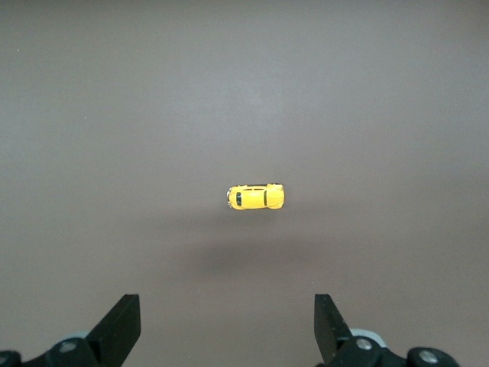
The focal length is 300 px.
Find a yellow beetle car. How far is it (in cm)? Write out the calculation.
Pixel: (267, 195)
Edges: (227, 197), (284, 195)
Apparent size = sqrt((284 - 227)**2 + (197 - 195)**2) = 57 px
Actual size ~ 10.9 cm
Distance = focal length * actual size / apparent size = 300 * 10.9 / 57 = 57.4 cm
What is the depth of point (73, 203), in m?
0.593
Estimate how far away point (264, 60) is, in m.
0.553
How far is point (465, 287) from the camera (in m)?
0.609
